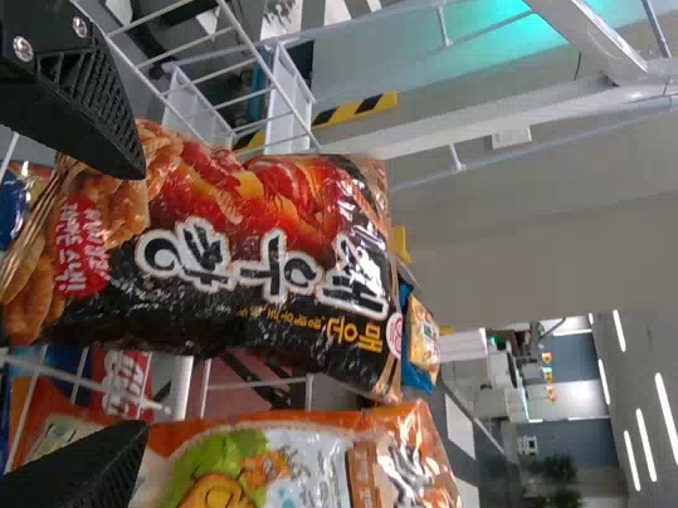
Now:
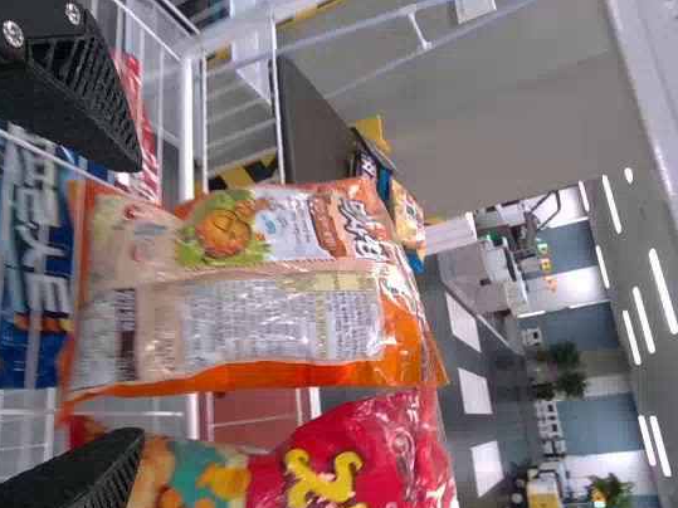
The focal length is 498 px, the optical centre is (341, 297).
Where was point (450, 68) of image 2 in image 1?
[481, 189]
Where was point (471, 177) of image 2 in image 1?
[489, 295]
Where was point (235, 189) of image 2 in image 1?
[245, 427]
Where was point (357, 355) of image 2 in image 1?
out of view
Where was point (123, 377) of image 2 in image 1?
out of view
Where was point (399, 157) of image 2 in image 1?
[418, 267]
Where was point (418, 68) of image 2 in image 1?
[448, 187]
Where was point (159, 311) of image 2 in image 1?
out of view
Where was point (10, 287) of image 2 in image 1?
out of view
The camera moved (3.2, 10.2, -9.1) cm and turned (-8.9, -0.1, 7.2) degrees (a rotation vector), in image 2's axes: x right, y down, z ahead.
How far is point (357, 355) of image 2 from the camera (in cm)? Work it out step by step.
Same point in image 1: out of view, so can't triangulate
Estimated depth ≈ 29.3 cm
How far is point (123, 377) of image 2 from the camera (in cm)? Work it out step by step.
Same point in image 1: out of view, so can't triangulate
Estimated depth ≈ 26.6 cm
